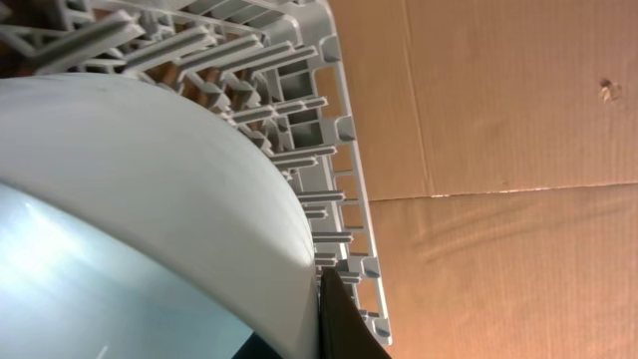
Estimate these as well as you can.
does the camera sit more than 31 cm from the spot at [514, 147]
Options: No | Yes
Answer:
Yes
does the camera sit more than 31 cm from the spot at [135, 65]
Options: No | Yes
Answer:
No
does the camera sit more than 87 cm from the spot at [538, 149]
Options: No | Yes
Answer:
No
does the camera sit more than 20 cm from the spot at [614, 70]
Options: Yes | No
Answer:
Yes
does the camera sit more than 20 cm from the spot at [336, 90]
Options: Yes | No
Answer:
Yes
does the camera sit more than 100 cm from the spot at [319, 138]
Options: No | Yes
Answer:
No
